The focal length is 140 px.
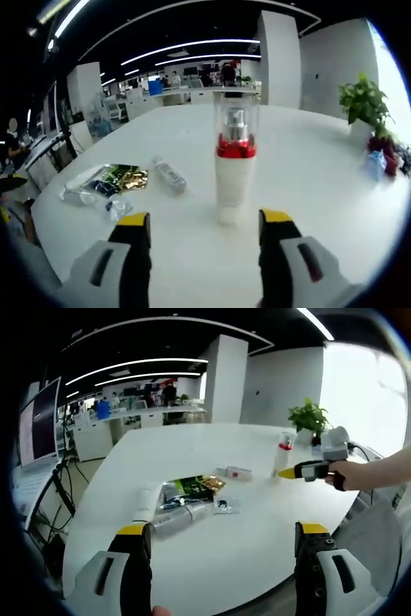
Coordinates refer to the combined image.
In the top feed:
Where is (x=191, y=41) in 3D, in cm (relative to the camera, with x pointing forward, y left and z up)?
(342.8, 44.1, 385.4)

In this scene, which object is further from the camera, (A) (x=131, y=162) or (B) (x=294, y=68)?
(B) (x=294, y=68)

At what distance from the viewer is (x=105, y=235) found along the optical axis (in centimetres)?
14.8

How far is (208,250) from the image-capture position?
0.142 m

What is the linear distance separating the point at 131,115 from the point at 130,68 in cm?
351.0

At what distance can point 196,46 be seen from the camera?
425.9 centimetres

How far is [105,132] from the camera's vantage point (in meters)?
2.782

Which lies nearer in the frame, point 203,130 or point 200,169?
point 200,169

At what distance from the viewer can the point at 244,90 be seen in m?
2.236

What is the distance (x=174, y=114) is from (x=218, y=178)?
0.722m

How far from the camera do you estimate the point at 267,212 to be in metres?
0.094

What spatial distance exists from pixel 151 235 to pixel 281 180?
0.260 meters

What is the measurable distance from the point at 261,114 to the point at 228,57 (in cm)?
554.0

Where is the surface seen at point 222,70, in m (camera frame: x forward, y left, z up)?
(3.540, -0.552, 2.518)

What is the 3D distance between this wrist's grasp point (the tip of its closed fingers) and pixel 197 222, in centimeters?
7.8

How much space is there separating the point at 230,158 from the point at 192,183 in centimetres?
16.2

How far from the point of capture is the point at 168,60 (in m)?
4.679

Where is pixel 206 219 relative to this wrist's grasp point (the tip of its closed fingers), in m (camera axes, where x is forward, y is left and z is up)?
(0.060, 0.007, -0.046)

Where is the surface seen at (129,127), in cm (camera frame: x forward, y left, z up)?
(65.2, 41.1, 14.2)

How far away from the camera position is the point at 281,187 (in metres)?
0.225

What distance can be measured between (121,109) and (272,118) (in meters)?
3.243

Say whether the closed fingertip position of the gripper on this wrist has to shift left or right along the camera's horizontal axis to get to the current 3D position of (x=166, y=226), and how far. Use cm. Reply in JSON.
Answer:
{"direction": "left", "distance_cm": 6.9}

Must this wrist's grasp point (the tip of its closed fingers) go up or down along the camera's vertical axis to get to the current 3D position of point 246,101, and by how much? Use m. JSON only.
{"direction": "up", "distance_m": 0.100}

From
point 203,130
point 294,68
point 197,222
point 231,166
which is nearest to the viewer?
point 231,166

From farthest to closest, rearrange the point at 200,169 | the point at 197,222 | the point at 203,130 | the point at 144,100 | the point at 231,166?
the point at 144,100, the point at 203,130, the point at 200,169, the point at 197,222, the point at 231,166

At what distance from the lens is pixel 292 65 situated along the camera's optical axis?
5.490 feet

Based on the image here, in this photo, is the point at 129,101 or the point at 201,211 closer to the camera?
the point at 201,211
